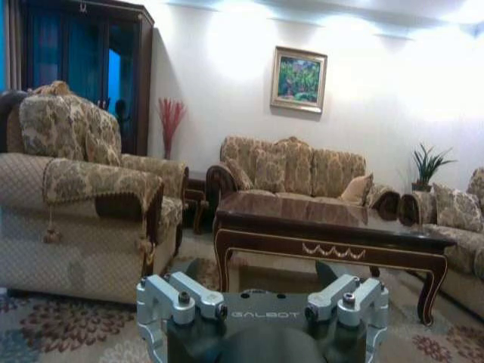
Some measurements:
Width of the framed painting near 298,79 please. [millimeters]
786
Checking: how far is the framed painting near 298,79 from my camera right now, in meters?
3.686
